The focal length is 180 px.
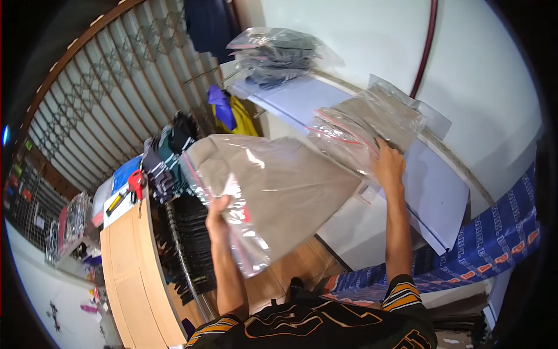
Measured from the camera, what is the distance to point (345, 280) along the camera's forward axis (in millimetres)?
894

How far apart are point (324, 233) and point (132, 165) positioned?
5.104ft

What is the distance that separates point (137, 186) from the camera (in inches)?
30.59

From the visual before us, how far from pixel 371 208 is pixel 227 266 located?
0.877 meters

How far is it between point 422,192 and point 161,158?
131.6cm

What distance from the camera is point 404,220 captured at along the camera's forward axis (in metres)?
0.342

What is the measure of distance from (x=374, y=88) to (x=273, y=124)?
85.1 centimetres

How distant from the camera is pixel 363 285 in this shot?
683 mm

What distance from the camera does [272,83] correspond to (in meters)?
0.707

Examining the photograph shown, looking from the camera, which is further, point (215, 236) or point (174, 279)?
point (174, 279)

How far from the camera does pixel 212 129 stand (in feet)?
7.145

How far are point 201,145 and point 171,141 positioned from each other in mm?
844

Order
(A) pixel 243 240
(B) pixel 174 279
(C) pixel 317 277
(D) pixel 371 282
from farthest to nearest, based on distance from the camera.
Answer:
(C) pixel 317 277
(B) pixel 174 279
(D) pixel 371 282
(A) pixel 243 240

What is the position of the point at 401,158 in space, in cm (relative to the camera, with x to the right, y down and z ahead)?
(32.5, -5.4, 37.5)

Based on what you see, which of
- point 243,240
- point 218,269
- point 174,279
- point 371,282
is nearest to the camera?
point 243,240

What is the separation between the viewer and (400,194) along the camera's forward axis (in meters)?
0.352

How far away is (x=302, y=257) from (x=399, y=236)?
1216mm

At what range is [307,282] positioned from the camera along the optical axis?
1.328m

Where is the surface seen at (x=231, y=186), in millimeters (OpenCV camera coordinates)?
(-74, 13, 293)

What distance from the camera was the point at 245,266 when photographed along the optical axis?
10.46 inches

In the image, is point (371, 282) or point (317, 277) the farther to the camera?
point (317, 277)

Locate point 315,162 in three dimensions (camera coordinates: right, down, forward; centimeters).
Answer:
(9.8, -4.0, 43.0)

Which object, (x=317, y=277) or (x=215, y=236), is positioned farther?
(x=317, y=277)
